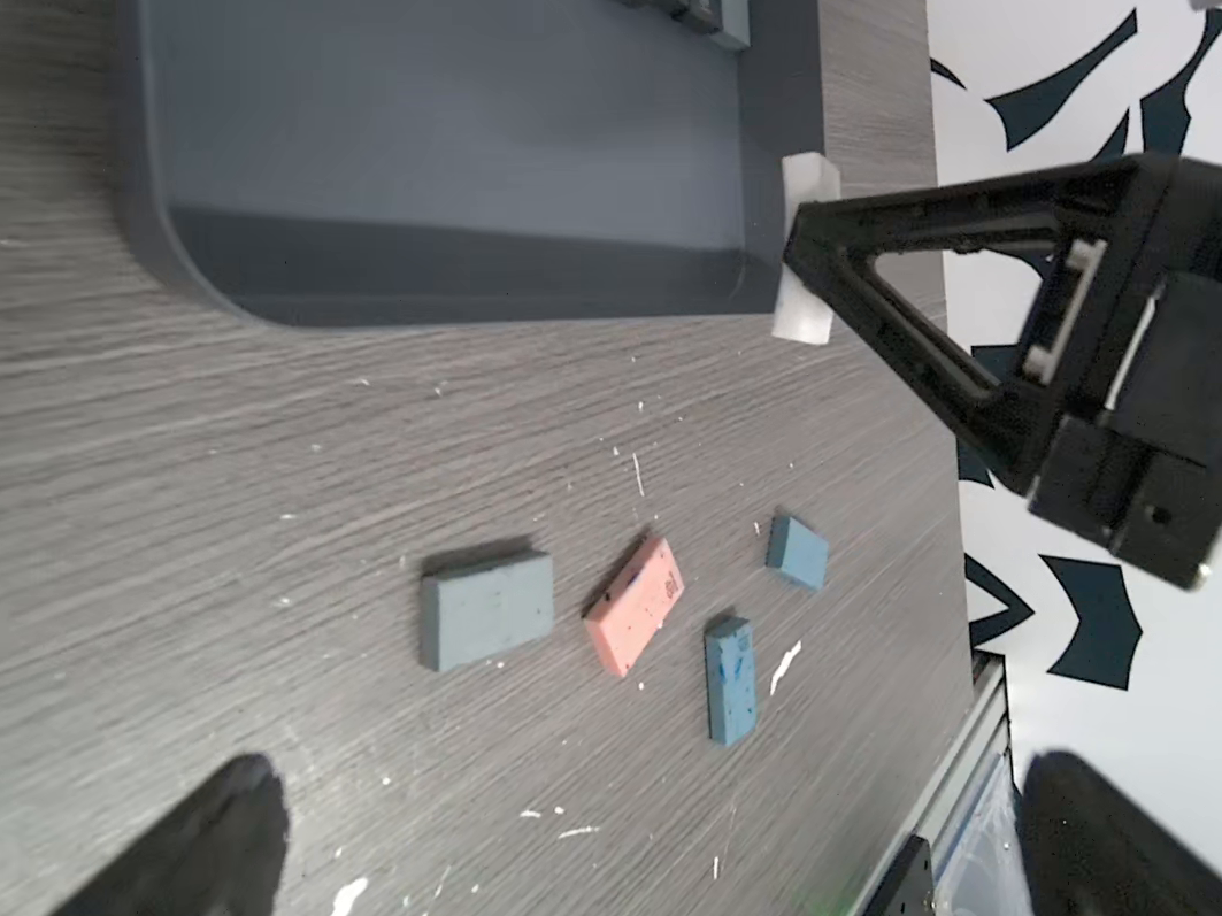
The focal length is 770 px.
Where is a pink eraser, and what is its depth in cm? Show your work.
Position in the image: (629, 614)
Opposite edges: (598, 655), (673, 555)
Size in the image = √((673 - 598)² + (655 - 555)²) = 125 px
Physical size ≈ 4.7 cm
Distance = focal length · physical size / size in the image = 770 · 4.7 / 125 = 29.0 cm
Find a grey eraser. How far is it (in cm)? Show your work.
Position in the image: (491, 605)
Opposite edges: (476, 566), (496, 654)
Size in the image = √((496 - 476)² + (654 - 566)²) = 90 px
Physical size ≈ 2.7 cm
Distance = focal length · physical size / size in the image = 770 · 2.7 / 90 = 23.1 cm
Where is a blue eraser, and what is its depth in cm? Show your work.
Position in the image: (728, 643)
Opposite edges: (728, 617), (734, 742)
Size in the image = √((734 - 728)² + (742 - 617)²) = 125 px
Physical size ≈ 5.2 cm
Distance = focal length · physical size / size in the image = 770 · 5.2 / 125 = 32.0 cm
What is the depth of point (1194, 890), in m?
0.070
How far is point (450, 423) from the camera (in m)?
0.236
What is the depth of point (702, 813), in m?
0.335
